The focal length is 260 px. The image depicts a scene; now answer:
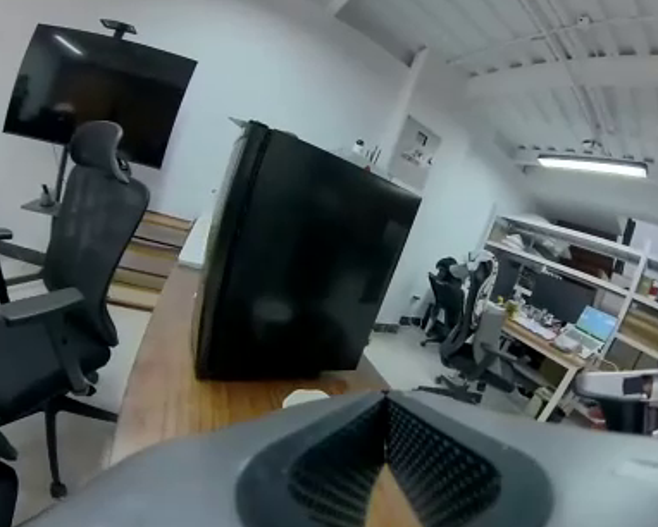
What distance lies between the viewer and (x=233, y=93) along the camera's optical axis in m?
1.733

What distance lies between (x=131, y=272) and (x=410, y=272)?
8.311 ft

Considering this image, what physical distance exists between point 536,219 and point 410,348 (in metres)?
2.436

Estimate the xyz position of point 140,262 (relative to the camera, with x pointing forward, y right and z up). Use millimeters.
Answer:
(1852, -1461, 9)

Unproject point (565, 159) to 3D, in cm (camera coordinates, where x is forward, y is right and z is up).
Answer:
(184.9, 231.4, 107.8)

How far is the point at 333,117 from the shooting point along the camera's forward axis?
2027mm

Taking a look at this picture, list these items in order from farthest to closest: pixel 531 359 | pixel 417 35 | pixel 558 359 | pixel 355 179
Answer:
pixel 531 359
pixel 417 35
pixel 558 359
pixel 355 179

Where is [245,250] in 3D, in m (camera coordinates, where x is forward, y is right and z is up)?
(0.439, -0.141, 0.022)

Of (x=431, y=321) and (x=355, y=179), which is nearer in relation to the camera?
(x=355, y=179)

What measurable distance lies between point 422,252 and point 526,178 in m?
2.394

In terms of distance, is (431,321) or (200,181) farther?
(431,321)

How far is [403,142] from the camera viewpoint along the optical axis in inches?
83.76

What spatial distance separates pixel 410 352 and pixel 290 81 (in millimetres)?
2644

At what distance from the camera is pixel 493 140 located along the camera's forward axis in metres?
2.676

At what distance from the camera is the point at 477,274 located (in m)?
1.534

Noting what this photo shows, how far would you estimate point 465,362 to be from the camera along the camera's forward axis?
1.512m

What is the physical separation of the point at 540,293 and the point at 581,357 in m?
0.926

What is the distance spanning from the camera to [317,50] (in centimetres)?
180.6

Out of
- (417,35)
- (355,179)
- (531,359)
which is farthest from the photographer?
(531,359)

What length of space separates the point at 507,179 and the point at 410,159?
1895mm

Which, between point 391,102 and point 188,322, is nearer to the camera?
point 188,322

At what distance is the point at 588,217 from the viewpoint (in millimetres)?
2879

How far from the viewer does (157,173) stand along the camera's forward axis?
1.745 m
